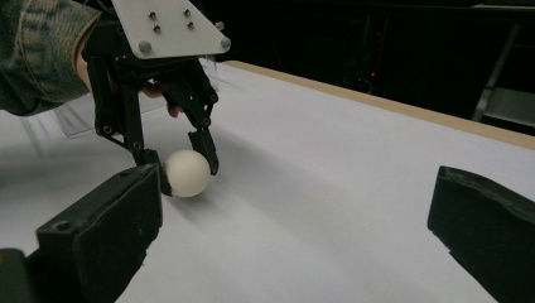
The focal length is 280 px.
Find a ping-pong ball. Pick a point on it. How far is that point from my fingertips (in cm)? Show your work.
Where the fingertips would meet: pixel (288, 167), depth ≈ 11.2 cm
Ping-pong ball: pixel (186, 167), depth ≈ 21.6 cm
Forward = object depth - fingertip depth = 21.6 - 11.2 = 10.4 cm
Right of the fingertips ≈ -7.3 cm
Down from the fingertips ≈ 0.6 cm
Total distance = √(forward² + right² + down²) = √(10.4² + (-7.3)² + 0.6²) = 12.7 cm
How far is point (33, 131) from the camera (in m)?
0.39
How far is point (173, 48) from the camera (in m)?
0.17
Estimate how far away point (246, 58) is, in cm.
118.9
